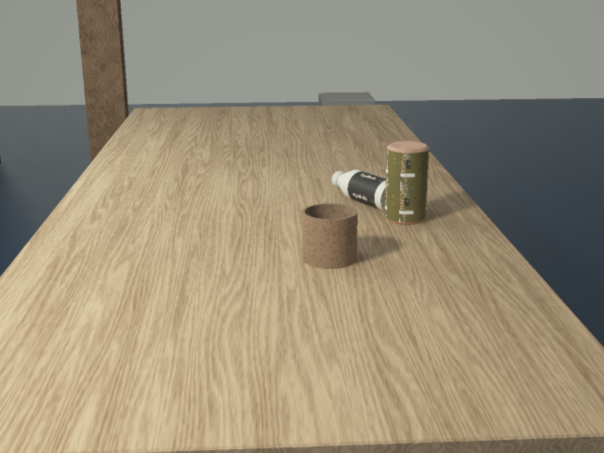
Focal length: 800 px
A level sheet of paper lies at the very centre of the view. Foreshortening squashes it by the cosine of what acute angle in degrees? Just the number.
71

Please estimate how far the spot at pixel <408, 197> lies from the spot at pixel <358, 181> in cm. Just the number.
13

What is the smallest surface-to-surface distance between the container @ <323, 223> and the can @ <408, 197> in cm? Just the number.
15

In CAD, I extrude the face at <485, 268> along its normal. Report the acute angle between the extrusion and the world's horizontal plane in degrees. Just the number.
90

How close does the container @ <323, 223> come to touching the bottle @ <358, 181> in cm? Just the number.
18

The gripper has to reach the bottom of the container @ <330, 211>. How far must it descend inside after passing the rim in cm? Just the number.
6

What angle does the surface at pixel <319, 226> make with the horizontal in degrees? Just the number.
90

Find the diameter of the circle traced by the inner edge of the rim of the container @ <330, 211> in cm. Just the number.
7

